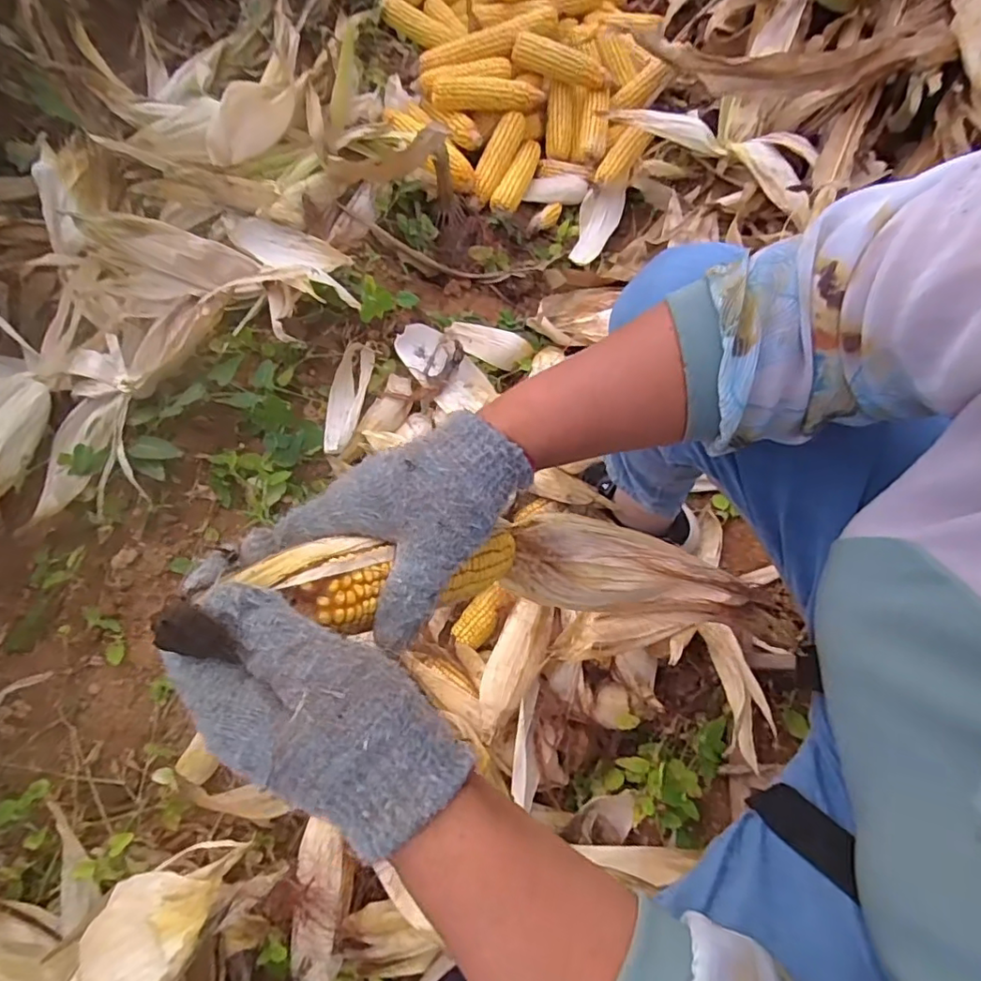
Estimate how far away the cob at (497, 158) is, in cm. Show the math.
Edges: (521, 112), (475, 196)
Physical span ≈ 18.1 cm
Span in the image = √((521 - 475)² + (196 - 112)²) = 96 px
Focal length ≈ 550 px
Depth = focal length · physical span / span in the image = 550 · 18.1 / 96 = 103.7 cm
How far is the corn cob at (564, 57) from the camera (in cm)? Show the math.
Edges: (512, 45), (608, 80)
Physical span ≈ 19.5 cm
Span in the image = √((608 - 512)² + (80 - 45)²) = 102 px
Depth = focal length · physical span / span in the image = 550 · 19.5 / 102 = 105.1 cm
